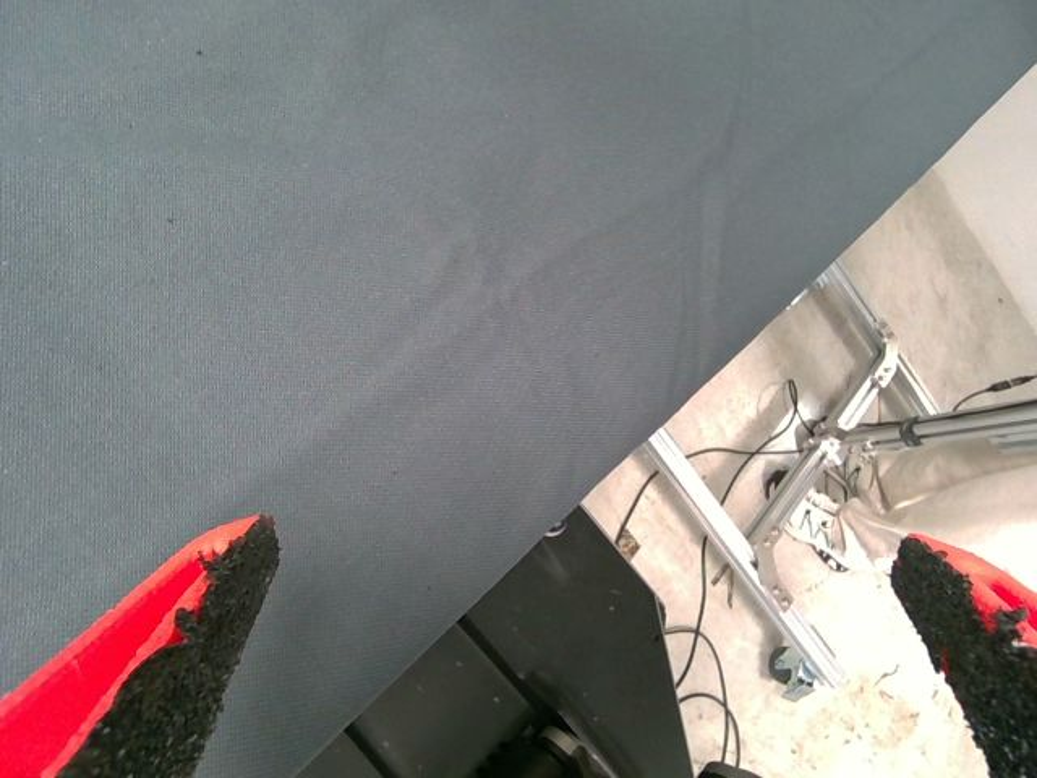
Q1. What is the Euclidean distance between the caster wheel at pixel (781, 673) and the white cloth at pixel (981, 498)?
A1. 464 millimetres

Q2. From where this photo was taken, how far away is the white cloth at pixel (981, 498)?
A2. 1012 millimetres

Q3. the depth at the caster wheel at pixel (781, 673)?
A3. 1162 millimetres

